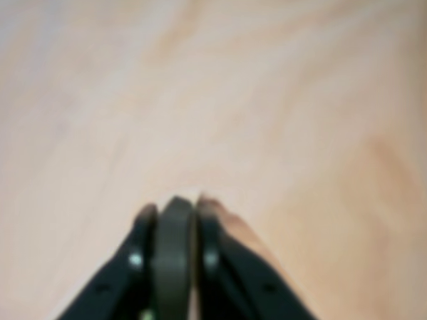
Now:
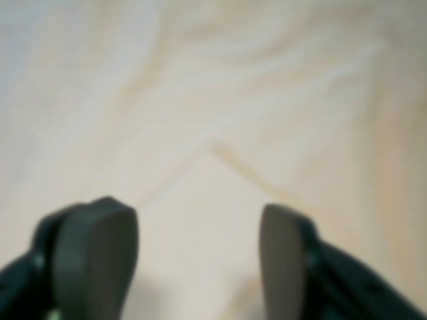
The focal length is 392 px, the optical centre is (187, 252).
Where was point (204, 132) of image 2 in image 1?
[241, 78]
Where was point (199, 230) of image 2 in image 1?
[239, 175]
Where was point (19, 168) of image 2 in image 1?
[58, 127]
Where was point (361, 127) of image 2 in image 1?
[407, 61]
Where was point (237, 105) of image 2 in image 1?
[274, 48]
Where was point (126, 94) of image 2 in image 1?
[160, 47]
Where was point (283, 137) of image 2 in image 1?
[323, 77]
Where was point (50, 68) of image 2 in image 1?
[84, 29]
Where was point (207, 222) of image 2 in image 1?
[247, 167]
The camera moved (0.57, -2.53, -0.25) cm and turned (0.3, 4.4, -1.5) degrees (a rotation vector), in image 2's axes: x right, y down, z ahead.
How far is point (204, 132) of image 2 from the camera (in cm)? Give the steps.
Match in image 1: (241, 78)
Lens distortion: small
Without the rotation = (241, 78) rotated by (-0.3, -4.4, 1.5) degrees = (215, 83)
Disparity in y = 83 - 132 = -49 px
Pixels from centre = 83 - 252 = -169 px
Depth = (focal length * move down - pixels from centre * move ahead) / disparity = (392 * (-2.53) - (-169) * (-0.25)) / (-49) = (-991.76 - 42.25) / (-49) = -1034.01 / (-49) = 21.1 cm
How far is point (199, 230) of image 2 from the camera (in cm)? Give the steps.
Match in image 1: (239, 175)
Lens distortion: small
Without the rotation = (239, 175) rotated by (-0.3, -4.4, 1.5) degrees = (211, 179)
Disparity in y = 179 - 230 = -51 px
Pixels from centre = 179 - 252 = -73 px
Depth = (focal length * move down - pixels from centre * move ahead) / disparity = (392 * (-2.53) - (-73) * (-0.25)) / (-51) = (-991.76 - 18.25) / (-51) = -1010.01 / (-51) = 19.8 cm
